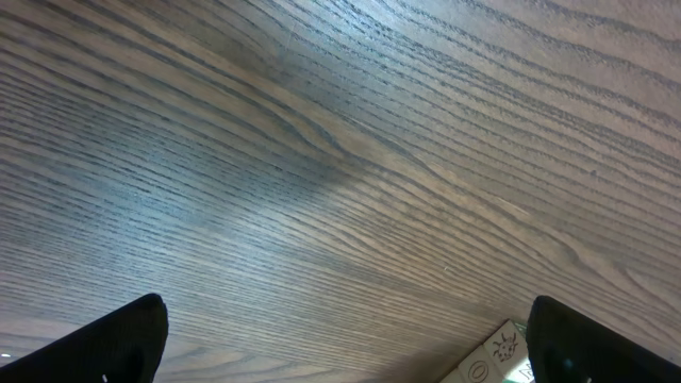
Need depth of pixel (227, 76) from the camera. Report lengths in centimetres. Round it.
The camera sees pixel (227, 76) at a depth of 13cm.
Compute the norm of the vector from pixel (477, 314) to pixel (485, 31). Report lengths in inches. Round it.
From pixel (477, 314) to pixel (485, 31) it is 8in.
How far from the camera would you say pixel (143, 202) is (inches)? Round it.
From the lens, pixel (143, 202) is about 6in away.
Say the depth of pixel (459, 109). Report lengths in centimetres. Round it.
Pixel (459, 109) sits 16cm from the camera.
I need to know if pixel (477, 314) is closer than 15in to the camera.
yes
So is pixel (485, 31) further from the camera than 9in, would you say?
no
